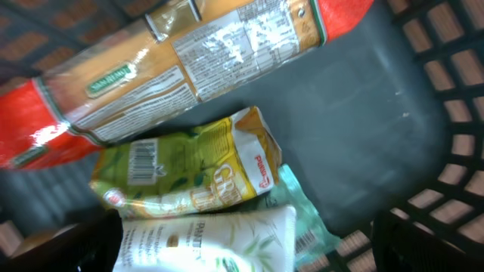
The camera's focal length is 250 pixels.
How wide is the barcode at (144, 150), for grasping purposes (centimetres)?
Around 1.9 cm, I'd say.
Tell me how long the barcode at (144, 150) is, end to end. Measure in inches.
Looks like 1.3 in.
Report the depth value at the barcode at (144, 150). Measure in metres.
Somewhere near 0.183 m.
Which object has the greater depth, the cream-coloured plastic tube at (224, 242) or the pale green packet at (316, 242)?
the pale green packet
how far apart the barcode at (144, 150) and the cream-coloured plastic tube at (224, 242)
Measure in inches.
It's about 3.5 in.
